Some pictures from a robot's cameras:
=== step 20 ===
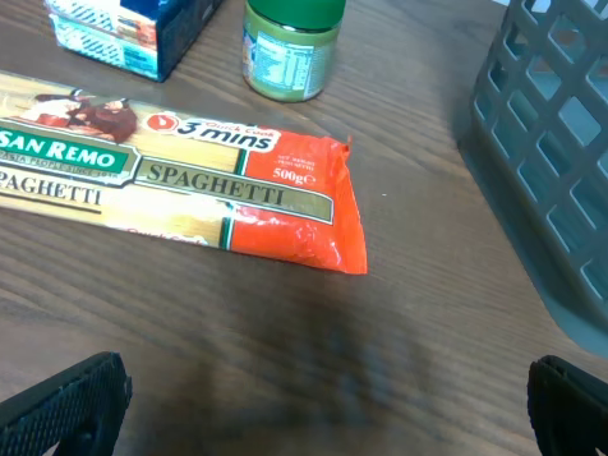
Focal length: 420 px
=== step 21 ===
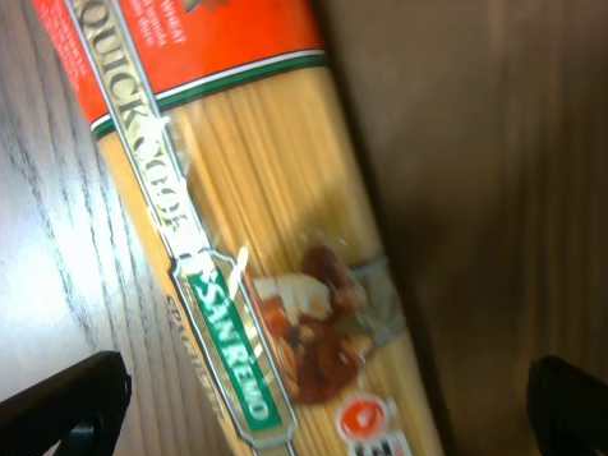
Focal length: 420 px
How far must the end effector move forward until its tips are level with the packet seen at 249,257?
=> 55 millimeters
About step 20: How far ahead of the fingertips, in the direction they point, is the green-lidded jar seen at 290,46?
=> 228 millimeters
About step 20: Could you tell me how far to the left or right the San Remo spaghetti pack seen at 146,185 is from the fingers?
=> 91 millimeters left
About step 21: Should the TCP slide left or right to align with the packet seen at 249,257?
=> left
